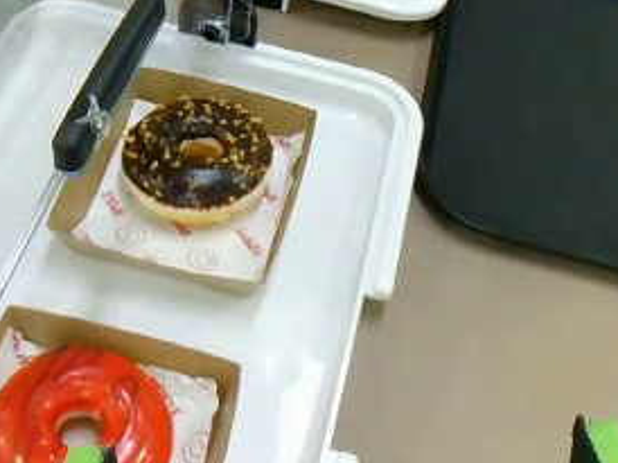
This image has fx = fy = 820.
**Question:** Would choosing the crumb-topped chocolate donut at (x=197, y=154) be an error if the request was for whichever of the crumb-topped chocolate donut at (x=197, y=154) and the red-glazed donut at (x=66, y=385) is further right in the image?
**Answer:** no

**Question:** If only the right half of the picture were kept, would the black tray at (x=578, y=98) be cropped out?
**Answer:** no

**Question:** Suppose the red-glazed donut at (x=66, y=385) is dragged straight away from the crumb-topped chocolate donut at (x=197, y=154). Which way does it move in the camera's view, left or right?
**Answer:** left

